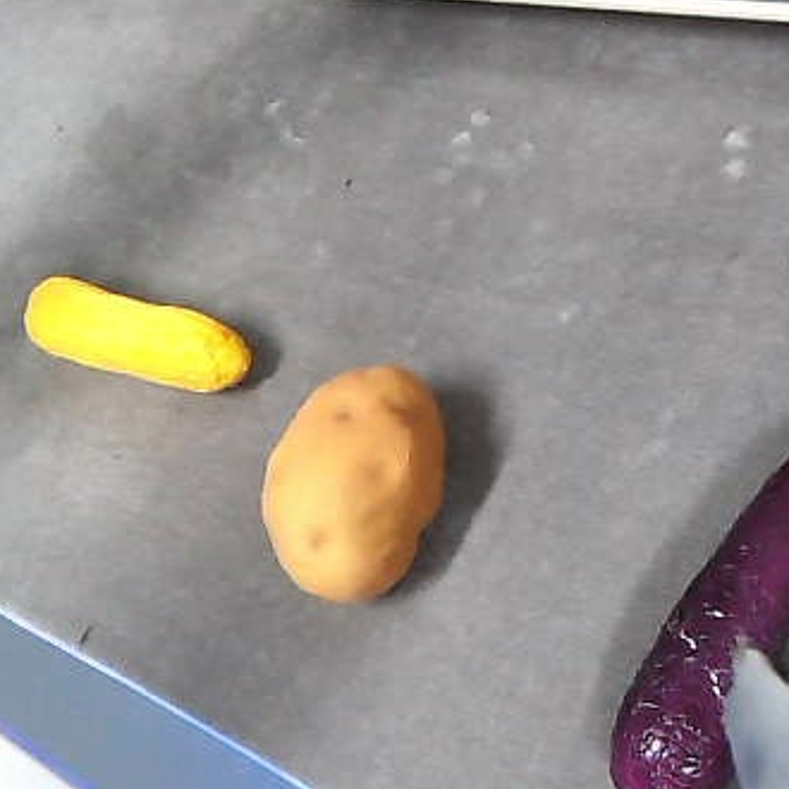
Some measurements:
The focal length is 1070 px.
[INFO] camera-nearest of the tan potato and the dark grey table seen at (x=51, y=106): the tan potato
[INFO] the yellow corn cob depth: 0.491 meters
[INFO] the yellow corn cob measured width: 0.035 meters
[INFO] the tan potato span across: 0.064 meters
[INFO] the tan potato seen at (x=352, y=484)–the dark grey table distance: 0.394 meters
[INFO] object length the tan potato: 0.091 meters
